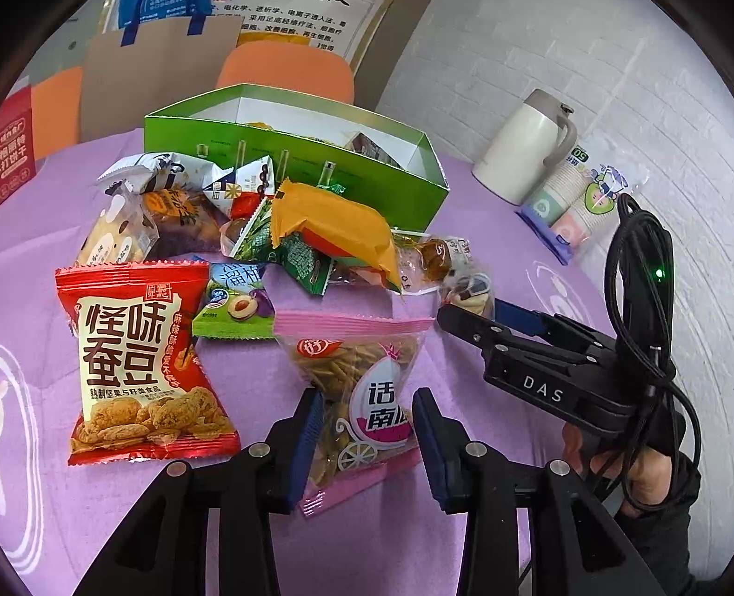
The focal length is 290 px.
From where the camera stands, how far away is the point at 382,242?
166 millimetres

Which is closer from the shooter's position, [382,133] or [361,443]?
[361,443]

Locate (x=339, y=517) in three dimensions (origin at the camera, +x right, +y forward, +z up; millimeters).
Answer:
(-13, 102, -99)

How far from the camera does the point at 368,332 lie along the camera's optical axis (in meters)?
0.109

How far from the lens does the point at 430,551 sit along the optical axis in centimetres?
9.9

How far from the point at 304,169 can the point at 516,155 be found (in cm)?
45.5

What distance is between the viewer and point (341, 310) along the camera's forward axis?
183mm

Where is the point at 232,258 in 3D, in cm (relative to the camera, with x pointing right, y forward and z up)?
(-8.5, 16.7, 2.6)

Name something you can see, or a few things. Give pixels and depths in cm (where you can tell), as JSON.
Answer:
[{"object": "orange packet", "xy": [334, 223], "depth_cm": 15.4}, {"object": "green box", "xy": [320, 181]}, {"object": "white thermos", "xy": [526, 144], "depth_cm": 43.0}, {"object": "red bean-snack bag", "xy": [134, 348], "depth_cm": 8.7}]

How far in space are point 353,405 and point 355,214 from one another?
11.5 cm

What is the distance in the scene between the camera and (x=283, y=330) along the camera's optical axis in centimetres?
10.1

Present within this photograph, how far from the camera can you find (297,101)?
12.68 inches

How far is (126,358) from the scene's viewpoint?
82 mm

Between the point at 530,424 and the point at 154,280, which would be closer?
the point at 154,280

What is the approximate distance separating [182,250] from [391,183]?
0.508ft

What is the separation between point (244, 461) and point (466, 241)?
242 mm

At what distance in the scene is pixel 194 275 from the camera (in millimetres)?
123

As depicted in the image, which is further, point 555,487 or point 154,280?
point 154,280
